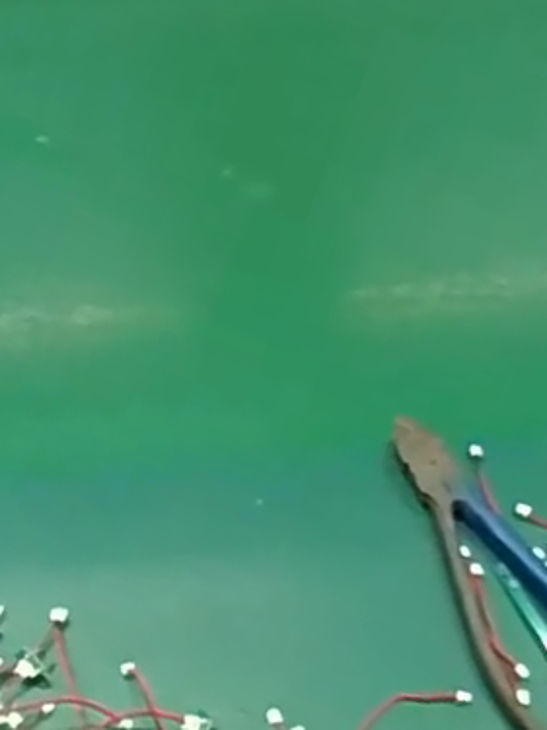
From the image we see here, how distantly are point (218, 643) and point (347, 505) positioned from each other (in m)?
0.080

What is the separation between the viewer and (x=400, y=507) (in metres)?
0.456

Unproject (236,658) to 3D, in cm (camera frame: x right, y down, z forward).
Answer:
(-1.4, 11.1, 41.7)

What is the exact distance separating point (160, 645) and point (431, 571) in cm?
10.8

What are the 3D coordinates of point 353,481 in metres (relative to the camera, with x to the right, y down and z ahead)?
(0.033, 0.048, 0.465)

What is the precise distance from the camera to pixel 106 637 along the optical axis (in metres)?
0.419

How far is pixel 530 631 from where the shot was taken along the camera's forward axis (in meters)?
0.423

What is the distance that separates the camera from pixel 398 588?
0.434 meters

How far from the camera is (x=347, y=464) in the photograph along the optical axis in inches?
18.58

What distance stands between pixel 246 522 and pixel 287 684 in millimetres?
73

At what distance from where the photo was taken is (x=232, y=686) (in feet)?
1.342

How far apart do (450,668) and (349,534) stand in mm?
67

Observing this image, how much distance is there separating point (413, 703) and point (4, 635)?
0.510 feet

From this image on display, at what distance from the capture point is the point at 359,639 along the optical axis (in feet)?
1.380

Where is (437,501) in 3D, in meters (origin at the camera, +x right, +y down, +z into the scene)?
(0.064, 0.055, 0.451)

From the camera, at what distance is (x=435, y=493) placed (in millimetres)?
453

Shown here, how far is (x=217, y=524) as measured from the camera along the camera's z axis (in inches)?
17.90
